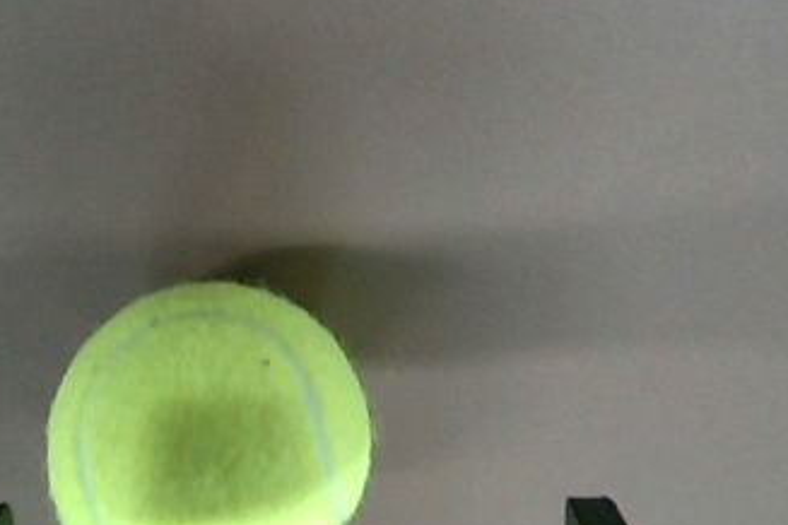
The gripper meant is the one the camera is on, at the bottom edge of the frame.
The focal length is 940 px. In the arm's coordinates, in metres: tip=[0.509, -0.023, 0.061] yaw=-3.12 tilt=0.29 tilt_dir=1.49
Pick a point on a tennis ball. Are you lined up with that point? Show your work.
Tennis ball: at (210, 432)
Going straight down, the gripper lands at: (296, 463)
Error right in the image ≈ -0.016 m
Error up in the image ≈ 0.007 m
Image right, in the arm's axes = (cos(yaw), sin(yaw)) = (cos(-3.12), sin(-3.12)) = (-1.000, -0.022)
Image up, in the arm's axes = (-sin(yaw), cos(yaw)) = (0.022, -1.000)
Move = error right · image right + error up · image up = -0.016 · (-1.000, -0.022) + 0.007 · (0.022, -1.000) = (0.016, -0.007) m
Goal = tip + move = (0.509, -0.023) + (0.016, -0.007) = (0.525, -0.030) m
Length of the move = √(0.016² + (-0.007)²) = 0.017 m
Lined up (within 0.02 m)? 0.017 < 0.02, so yes
